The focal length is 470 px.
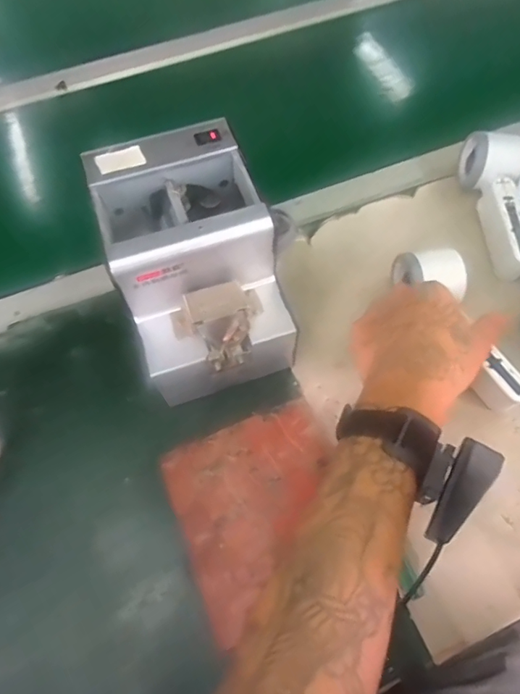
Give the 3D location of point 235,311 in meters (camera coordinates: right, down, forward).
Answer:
(-0.019, -0.027, 0.364)

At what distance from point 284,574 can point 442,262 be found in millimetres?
310

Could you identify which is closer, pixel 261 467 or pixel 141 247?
pixel 141 247

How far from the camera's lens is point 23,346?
45.9cm

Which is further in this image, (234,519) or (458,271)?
(458,271)

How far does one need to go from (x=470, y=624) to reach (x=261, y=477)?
0.188 m

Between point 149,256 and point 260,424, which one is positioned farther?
point 260,424

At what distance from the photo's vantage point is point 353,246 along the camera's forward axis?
0.505 meters

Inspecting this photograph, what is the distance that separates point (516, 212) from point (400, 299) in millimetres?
202

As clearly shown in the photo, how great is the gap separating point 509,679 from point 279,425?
34.8 cm

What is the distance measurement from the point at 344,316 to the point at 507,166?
239mm

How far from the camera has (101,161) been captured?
1.207 ft

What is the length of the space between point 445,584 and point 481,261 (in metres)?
0.315

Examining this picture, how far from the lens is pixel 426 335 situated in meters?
0.341

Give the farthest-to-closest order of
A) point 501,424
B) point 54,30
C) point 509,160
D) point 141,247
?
point 54,30 → point 509,160 → point 501,424 → point 141,247

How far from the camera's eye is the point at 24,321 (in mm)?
469

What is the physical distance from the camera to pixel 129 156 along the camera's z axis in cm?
37.0

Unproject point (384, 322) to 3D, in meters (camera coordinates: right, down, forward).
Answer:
(0.096, -0.019, 0.365)

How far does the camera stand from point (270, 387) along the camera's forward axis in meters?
0.438

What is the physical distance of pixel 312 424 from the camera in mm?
380

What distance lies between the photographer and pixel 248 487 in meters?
0.363

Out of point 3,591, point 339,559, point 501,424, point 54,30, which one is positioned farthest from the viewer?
point 54,30

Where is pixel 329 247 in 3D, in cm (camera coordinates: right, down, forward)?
(7.4, -10.6, 50.5)
